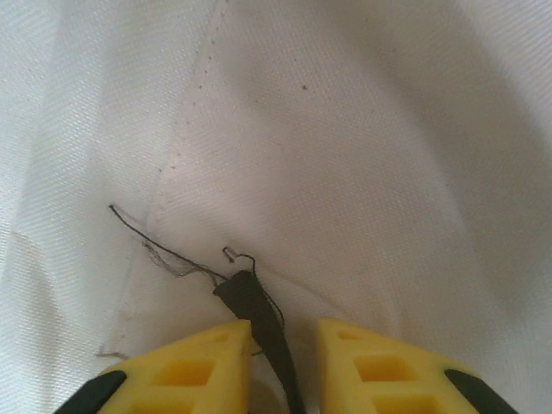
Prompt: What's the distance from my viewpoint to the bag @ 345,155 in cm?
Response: 9.0

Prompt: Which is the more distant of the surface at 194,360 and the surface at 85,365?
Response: surface at 85,365

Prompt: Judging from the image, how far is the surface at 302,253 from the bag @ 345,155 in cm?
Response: 2.8

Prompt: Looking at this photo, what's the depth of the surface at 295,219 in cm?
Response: 9.1

